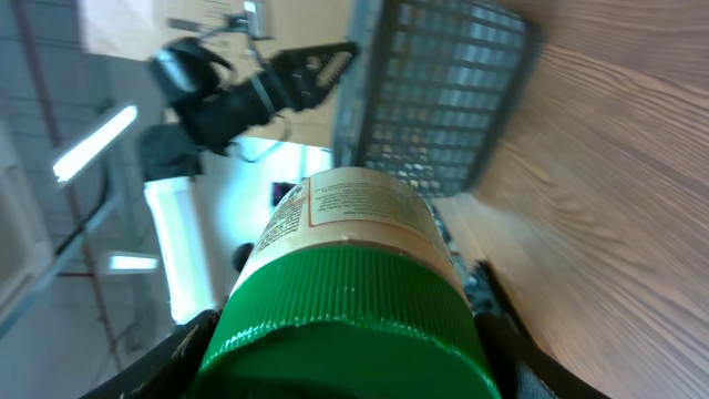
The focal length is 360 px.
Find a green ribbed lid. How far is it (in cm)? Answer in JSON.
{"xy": [348, 325], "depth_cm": 6.6}
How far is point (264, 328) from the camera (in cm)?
6.7
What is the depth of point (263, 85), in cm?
47.1
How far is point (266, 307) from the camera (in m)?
0.071
